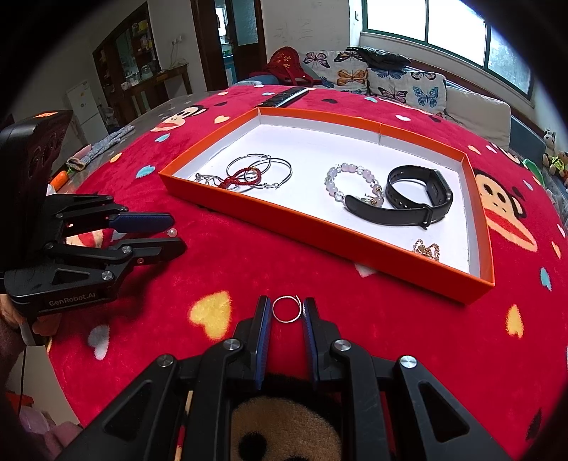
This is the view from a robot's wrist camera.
<question>Give me the difference in range between the spot at column 145, row 135 and the spot at column 469, row 295, the first being farther. Tell me briefly.</question>
<answer>Close to 25.8 centimetres.</answer>
<question>From where the camera stands, is the spot at column 285, row 365 or the spot at column 272, row 67 closer? Tell me briefly.</question>
<answer>The spot at column 285, row 365 is nearer the lens.</answer>
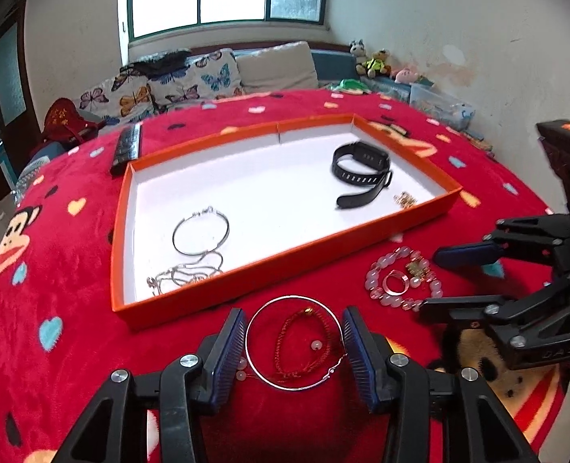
<question>Give me the difference in range between the spot at column 416, row 177 and the spot at column 457, row 326, the first being farther. Tell me briefly.</question>
<answer>Close to 13.6 centimetres.</answer>
<question>From where the camera stands, is the spot at column 307, row 347 or the spot at column 365, row 111 closer? Tell me briefly.</question>
<answer>The spot at column 307, row 347 is nearer the lens.</answer>
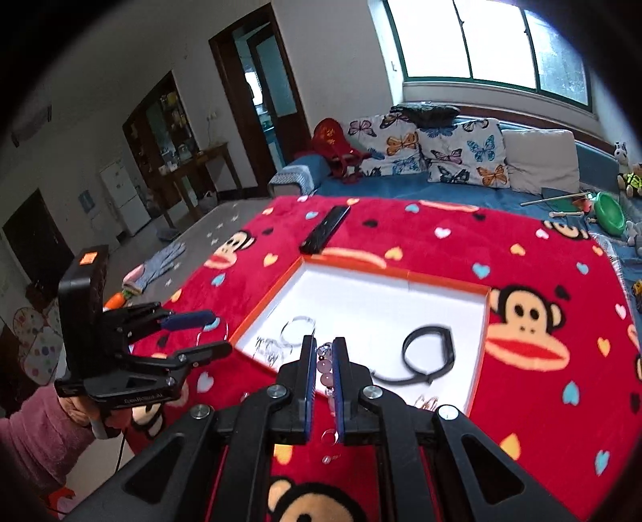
<question>Give me the difference in range between the spot at column 431, row 179 and the spot at column 451, row 247, the first being farther. Tell me briefly.</question>
<answer>Close to 97.3 centimetres.</answer>
<question>From where the camera stands, is the spot at column 481, row 204 or the spot at column 257, row 420 closer? Tell me briefly.</question>
<answer>The spot at column 257, row 420 is nearer the lens.</answer>
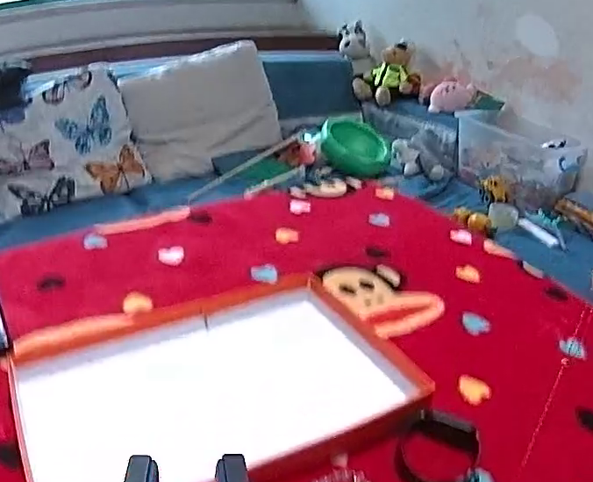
<question>From where the camera stands, is the spot at column 425, row 10 or the spot at column 173, row 394 closer? Tell me briefly.</question>
<answer>The spot at column 173, row 394 is nearer the lens.</answer>
